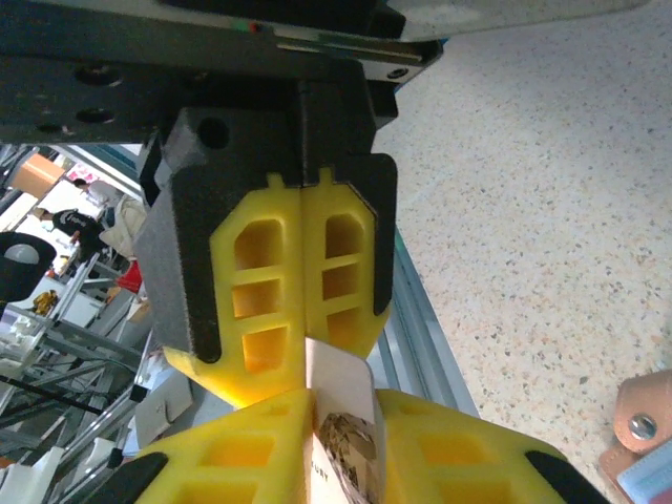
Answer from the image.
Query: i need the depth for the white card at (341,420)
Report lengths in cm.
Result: 8.2cm
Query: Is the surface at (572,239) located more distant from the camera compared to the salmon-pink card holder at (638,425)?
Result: Yep
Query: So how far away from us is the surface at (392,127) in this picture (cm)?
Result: 56.2cm
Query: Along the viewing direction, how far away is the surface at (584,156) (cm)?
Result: 30.0cm
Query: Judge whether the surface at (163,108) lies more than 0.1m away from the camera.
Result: Nope
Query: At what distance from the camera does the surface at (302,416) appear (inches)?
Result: 3.0in
